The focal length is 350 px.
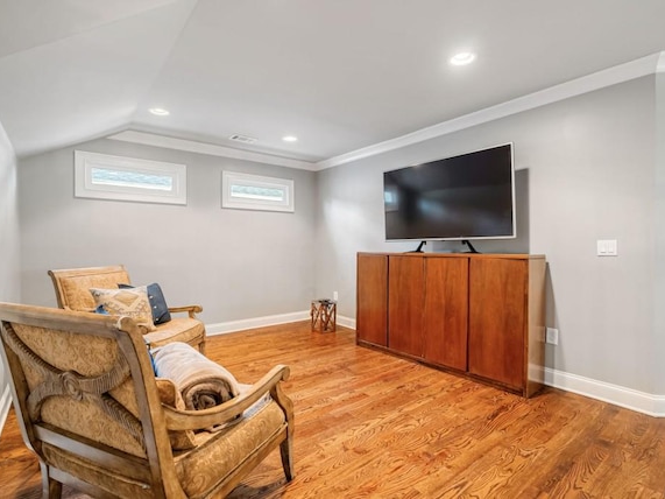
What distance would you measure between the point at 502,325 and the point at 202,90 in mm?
3067

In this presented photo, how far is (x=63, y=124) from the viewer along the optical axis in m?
2.70

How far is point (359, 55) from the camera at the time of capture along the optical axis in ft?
7.74

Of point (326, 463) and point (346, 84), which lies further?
point (346, 84)

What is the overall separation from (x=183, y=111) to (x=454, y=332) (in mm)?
3219

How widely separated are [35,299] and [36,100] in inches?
85.0

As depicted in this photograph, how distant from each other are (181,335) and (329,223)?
9.75 feet

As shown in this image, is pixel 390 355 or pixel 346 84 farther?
pixel 390 355

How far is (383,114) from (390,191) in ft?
2.77

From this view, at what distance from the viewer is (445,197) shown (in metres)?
3.40

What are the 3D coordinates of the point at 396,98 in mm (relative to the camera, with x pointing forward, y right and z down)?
(3068, 548, -1297)

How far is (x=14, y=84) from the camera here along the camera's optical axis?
6.04ft

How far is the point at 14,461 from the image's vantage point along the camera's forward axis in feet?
6.08

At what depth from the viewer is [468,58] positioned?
2.42 meters

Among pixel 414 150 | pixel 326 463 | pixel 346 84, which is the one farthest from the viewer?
pixel 414 150

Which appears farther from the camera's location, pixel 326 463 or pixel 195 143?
pixel 195 143

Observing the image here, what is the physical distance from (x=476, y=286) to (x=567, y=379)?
1.00m

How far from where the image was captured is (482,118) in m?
3.40

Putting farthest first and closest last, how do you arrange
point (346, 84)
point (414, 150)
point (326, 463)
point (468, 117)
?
point (414, 150)
point (468, 117)
point (346, 84)
point (326, 463)

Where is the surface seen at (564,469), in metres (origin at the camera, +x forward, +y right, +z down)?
(1.87, 1.20, 1.14)

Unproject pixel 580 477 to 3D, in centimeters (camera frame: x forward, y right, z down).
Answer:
(181, 124, 114)

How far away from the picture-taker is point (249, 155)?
4.77 m

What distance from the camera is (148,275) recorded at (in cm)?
400
